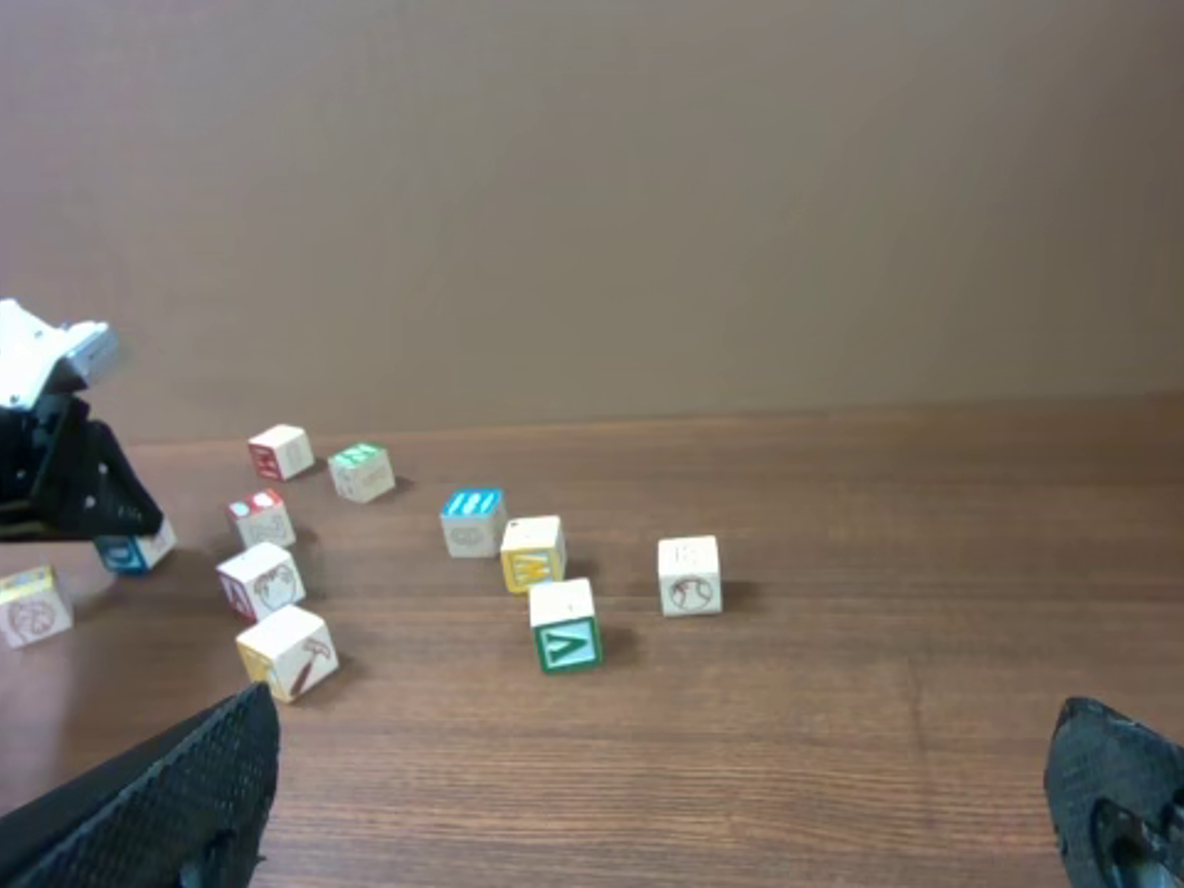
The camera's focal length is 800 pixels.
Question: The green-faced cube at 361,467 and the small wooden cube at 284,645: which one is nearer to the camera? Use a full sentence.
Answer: Of the small wooden cube at 284,645 and the green-faced cube at 361,467, the one nearer the lens is the small wooden cube.

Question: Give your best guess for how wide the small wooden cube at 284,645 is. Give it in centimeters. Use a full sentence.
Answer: Side to side, the width of the small wooden cube at 284,645 is about 3.9 cm.

